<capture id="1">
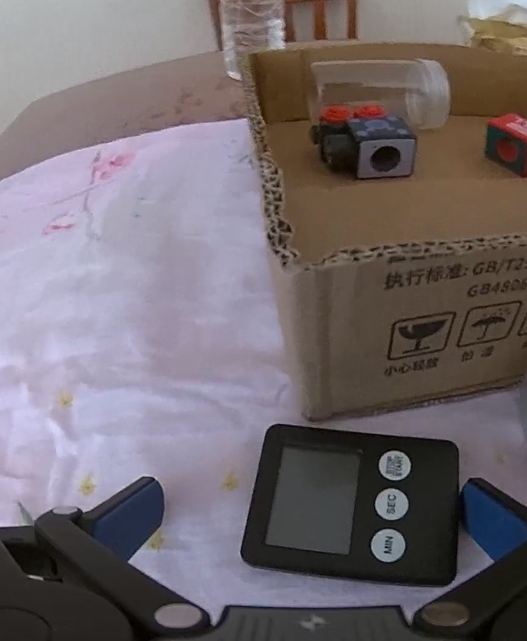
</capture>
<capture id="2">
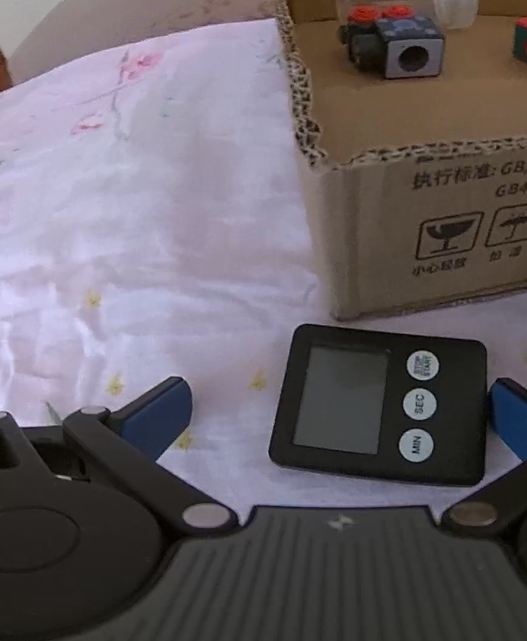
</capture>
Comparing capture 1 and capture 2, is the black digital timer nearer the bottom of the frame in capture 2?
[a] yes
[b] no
b
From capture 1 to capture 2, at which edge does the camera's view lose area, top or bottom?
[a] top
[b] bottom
a
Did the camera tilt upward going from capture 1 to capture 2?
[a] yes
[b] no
b
